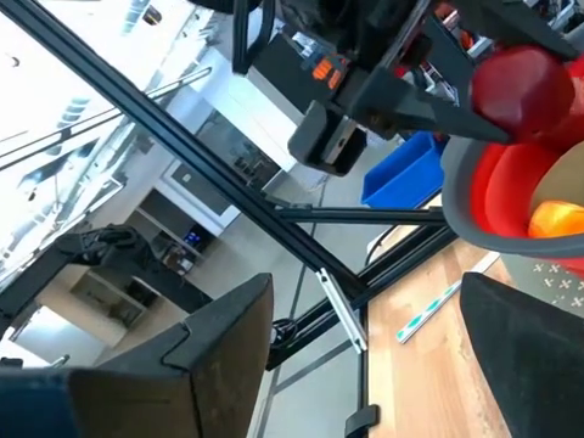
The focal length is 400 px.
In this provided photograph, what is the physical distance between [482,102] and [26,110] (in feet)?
15.478

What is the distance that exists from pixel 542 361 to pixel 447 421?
15.70 inches

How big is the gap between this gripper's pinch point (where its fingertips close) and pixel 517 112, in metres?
0.129

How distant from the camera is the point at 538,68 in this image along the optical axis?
0.556ft

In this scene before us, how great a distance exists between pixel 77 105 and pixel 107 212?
175.7cm

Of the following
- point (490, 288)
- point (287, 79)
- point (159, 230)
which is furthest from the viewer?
point (159, 230)

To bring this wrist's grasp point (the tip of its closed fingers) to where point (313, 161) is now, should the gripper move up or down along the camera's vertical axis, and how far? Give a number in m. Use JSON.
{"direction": "up", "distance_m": 0.051}

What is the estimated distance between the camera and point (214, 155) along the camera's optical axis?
0.630 m

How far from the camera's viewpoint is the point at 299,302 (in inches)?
131.30

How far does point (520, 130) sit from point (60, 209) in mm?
6201

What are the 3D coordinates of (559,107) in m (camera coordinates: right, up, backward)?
(0.126, 0.053, -0.174)

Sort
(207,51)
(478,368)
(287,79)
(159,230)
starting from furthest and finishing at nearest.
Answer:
(159,230) > (207,51) > (287,79) > (478,368)

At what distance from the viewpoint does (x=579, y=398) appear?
5.8 centimetres

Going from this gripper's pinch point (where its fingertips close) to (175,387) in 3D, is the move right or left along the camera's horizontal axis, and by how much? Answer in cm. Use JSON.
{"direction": "left", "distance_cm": 3.6}

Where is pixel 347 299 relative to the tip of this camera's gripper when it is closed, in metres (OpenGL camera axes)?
(0.074, -0.118, -0.550)

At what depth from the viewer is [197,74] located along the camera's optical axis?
523.8cm

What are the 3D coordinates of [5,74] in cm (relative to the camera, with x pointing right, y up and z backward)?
(-244.7, 123.8, -358.1)

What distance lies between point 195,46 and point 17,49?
2.139 metres

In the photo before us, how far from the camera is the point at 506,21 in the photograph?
0.580 feet

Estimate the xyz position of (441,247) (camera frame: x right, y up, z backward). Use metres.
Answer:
(0.243, -0.047, -0.618)

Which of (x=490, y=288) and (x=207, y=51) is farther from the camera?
(x=207, y=51)

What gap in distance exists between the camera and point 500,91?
17.7 cm

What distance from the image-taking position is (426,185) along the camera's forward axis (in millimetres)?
2168

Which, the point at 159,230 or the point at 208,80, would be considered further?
the point at 159,230

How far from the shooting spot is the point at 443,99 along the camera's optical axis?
0.192 metres

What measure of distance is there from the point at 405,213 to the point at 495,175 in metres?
0.357

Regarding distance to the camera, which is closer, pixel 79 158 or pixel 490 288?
pixel 490 288
